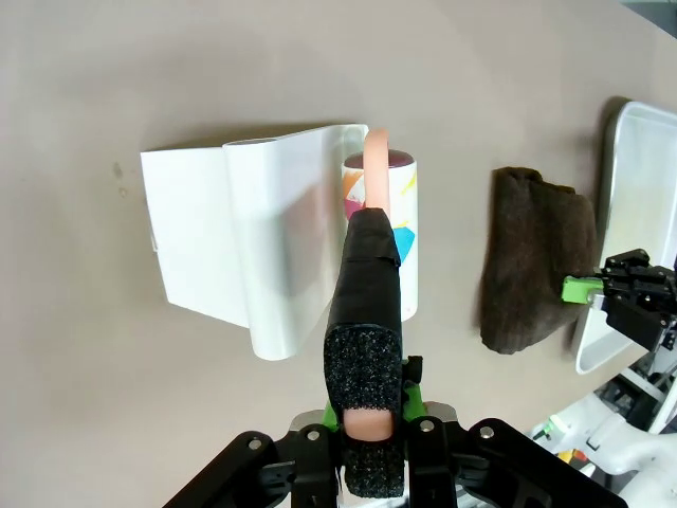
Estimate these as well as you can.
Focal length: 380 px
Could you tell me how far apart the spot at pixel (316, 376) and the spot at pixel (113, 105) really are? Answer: 261 mm
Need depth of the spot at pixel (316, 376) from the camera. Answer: 320 mm
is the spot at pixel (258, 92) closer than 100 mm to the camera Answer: nope
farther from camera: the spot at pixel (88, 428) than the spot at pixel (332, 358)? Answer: yep
